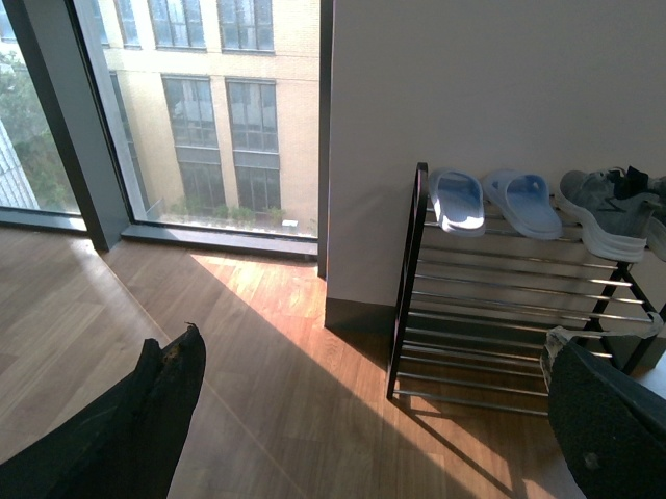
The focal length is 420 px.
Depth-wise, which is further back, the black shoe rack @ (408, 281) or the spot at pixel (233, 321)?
The spot at pixel (233, 321)

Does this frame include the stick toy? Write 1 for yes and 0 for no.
0

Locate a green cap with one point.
Not in this picture

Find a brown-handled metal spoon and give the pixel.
No brown-handled metal spoon in this image

